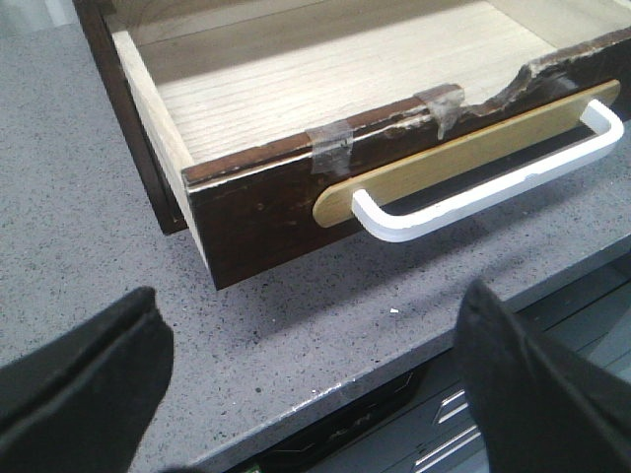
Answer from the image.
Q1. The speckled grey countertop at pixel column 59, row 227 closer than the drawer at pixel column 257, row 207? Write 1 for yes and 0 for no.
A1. 0

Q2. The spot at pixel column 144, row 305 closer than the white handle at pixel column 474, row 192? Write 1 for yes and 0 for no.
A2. 1

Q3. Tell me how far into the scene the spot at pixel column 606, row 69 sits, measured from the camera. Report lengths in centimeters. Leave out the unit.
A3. 26.4

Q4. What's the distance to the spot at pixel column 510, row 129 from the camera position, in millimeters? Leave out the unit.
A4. 255

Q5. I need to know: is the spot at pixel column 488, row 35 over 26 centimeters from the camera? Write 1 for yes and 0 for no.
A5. 1

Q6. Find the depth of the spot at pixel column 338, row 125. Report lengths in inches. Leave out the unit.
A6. 8.3

